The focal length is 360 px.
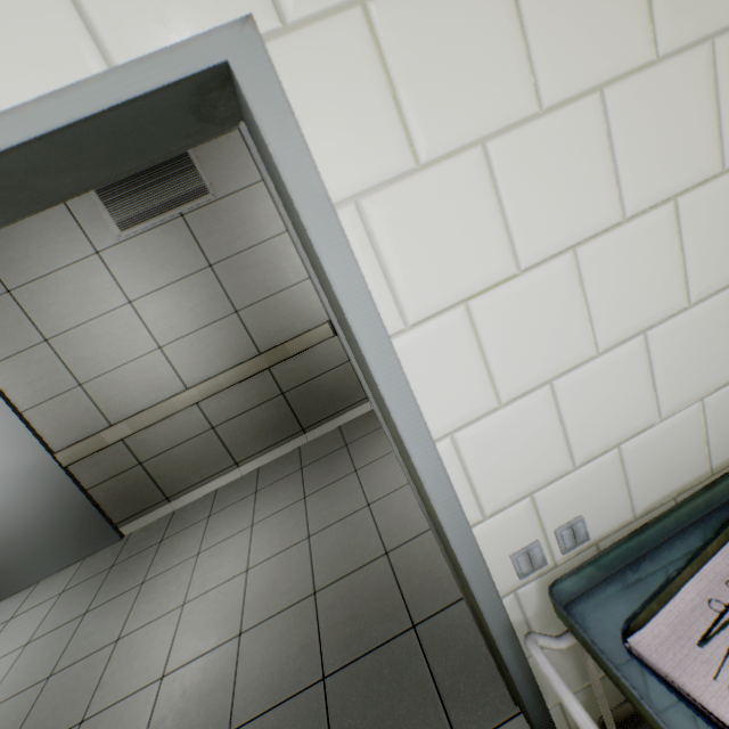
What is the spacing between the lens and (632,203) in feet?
2.41

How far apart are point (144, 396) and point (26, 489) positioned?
1.40m

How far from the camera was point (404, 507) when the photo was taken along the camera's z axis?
2.59m

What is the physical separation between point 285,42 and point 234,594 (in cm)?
297

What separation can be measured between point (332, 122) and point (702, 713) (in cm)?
117

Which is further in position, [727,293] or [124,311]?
[124,311]

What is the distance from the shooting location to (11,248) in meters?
3.13

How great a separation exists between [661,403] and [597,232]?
1.52ft

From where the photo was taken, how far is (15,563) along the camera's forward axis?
3703 millimetres

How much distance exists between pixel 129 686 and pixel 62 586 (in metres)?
2.05

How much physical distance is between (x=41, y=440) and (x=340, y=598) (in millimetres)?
3319

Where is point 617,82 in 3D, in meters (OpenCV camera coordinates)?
(0.47, -0.52, 0.67)

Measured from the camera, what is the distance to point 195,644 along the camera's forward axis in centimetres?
228

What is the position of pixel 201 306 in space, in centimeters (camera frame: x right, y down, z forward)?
(-160, -56, 357)

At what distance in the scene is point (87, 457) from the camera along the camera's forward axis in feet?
12.1

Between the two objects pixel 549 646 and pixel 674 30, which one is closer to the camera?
pixel 674 30

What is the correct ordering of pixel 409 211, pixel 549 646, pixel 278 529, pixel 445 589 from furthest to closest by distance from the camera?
pixel 278 529, pixel 445 589, pixel 549 646, pixel 409 211

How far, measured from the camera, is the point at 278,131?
561 mm

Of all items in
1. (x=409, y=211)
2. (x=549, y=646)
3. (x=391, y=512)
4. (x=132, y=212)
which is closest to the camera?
(x=409, y=211)

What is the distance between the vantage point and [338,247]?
0.62 metres

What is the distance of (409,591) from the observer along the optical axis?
6.57 feet

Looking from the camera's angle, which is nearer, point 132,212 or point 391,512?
point 391,512

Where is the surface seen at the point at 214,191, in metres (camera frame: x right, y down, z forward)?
(-1.37, -1.58, 3.35)
